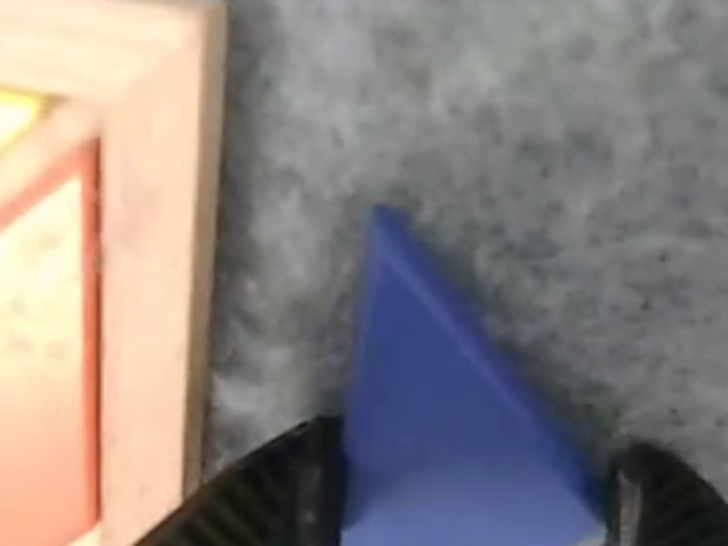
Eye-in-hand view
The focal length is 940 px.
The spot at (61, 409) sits 115 mm from the camera.
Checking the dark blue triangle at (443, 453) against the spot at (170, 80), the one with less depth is the spot at (170, 80).
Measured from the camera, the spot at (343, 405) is 118 mm away.
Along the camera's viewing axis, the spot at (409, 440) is 115 mm out.
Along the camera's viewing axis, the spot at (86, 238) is 104 mm out.
